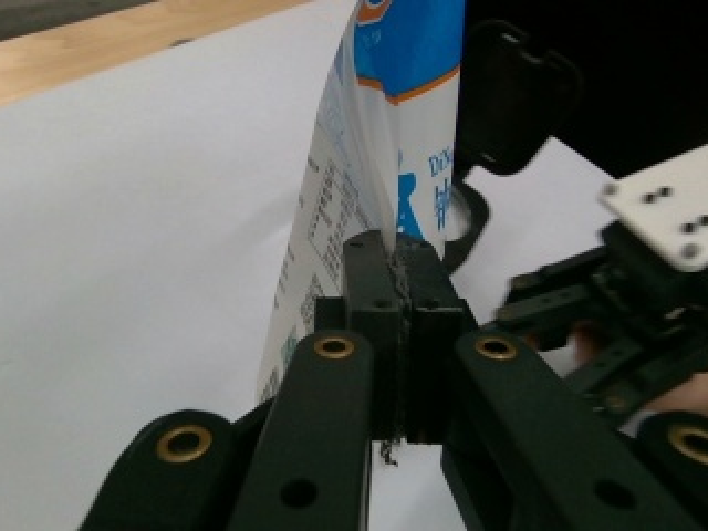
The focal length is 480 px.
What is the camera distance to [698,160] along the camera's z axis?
211 mm

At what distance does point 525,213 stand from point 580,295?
0.697ft

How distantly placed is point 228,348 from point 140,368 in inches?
1.91

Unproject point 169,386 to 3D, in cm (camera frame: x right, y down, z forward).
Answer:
(-9.9, 6.4, 25.3)

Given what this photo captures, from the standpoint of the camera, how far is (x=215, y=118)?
1.247ft

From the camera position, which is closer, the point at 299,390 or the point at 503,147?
the point at 299,390

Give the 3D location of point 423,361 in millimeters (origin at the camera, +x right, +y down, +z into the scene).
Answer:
(12, 17, 83)

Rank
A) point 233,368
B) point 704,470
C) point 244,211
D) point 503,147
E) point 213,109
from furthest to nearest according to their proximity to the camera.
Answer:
point 213,109 > point 244,211 > point 503,147 > point 233,368 > point 704,470

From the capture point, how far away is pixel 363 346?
0.075m

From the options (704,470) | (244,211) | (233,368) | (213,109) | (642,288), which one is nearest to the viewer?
(704,470)

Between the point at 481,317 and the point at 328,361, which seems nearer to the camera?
the point at 328,361

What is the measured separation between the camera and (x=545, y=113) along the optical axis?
27.7cm

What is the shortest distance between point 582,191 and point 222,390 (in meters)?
0.412

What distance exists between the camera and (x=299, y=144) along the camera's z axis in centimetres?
39.5

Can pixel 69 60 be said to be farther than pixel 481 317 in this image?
Yes

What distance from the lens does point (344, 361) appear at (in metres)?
0.071

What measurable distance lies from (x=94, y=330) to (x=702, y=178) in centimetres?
30.0

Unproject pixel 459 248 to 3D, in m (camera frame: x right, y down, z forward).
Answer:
(0.058, -0.009, 0.268)

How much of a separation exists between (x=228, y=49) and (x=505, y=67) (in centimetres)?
27.3

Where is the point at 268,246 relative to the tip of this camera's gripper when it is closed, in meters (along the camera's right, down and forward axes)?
(-0.064, -0.015, 0.215)

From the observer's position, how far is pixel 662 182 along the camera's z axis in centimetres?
20.9

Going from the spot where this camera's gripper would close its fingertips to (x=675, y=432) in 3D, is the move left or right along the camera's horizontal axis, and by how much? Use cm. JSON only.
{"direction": "right", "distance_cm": 3.4}

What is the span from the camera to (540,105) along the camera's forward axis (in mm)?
276

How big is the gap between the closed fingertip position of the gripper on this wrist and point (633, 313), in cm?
17.0

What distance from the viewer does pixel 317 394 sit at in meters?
0.064

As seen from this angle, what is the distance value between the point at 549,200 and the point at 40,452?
444mm

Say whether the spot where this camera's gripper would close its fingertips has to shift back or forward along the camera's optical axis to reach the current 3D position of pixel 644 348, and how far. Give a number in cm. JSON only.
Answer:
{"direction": "forward", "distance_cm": 11.1}
